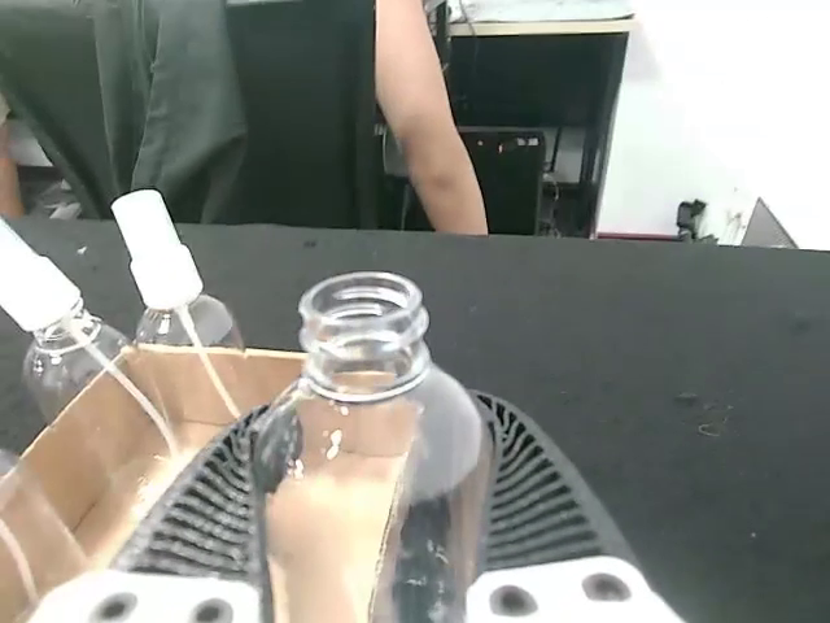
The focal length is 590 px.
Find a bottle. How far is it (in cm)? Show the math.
Pixel: (393, 438)
Edge pixels: (254, 447), (490, 447)
Size in pixels = 490 − 254 = 236 px
Actual size ≈ 4.4 cm
Depth = focal length × actual size / size in pixels = 590 × 4.4 / 236 = 11.0 cm
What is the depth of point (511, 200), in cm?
189.8
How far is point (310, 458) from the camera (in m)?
0.104
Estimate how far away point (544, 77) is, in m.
1.744
